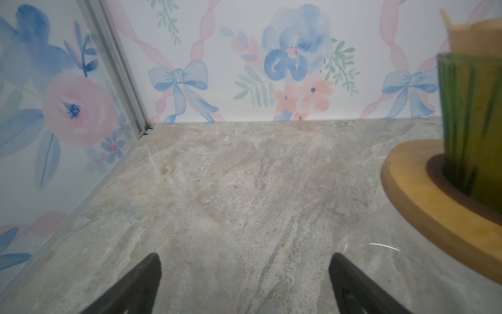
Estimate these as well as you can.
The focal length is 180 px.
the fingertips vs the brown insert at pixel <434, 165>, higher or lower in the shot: lower
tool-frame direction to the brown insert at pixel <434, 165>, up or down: up
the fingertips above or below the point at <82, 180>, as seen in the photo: below
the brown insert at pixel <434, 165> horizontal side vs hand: right
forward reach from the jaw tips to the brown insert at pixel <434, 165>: 36 mm
